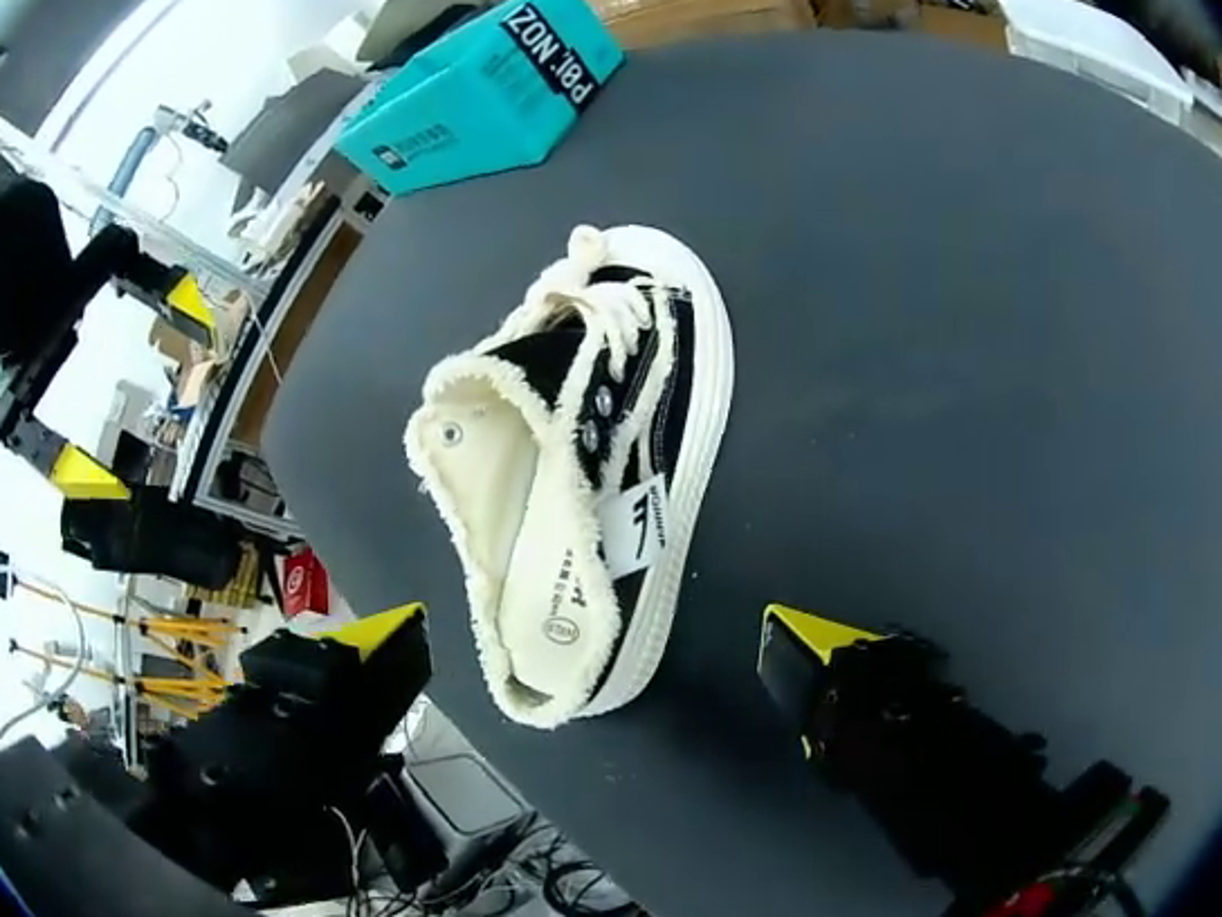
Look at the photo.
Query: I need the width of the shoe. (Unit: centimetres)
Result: 14 centimeters
